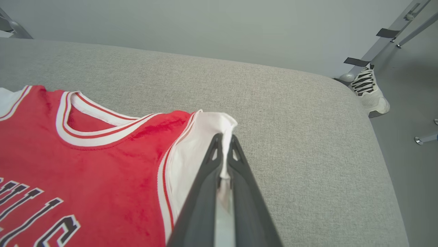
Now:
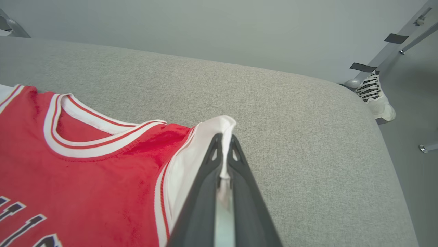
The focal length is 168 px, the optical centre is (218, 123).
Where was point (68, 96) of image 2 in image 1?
[77, 93]
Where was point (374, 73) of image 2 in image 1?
[369, 67]
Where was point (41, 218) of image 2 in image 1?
[58, 201]
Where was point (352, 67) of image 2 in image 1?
[346, 61]
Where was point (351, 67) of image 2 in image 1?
[345, 61]
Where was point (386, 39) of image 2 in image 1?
[377, 34]
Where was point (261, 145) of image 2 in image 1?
[256, 135]
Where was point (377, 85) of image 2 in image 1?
[372, 79]
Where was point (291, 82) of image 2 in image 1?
[285, 77]
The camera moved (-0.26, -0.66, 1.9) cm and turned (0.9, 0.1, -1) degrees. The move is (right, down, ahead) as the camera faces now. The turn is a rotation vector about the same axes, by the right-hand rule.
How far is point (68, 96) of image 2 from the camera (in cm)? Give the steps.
Same point in image 1: (77, 93)
Lens distortion: small
Corrected for the turn = (77, 93) rotated by (-0.9, -0.1, 1) degrees = (77, 93)
Shift in x = 77 - 68 = 9 px, too small to triangulate
Estimated depth: about 22.8 cm
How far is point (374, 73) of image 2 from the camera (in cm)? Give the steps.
Same point in image 1: (369, 67)
Lens distortion: too large to triangulate
Estimated depth: about 55.4 cm
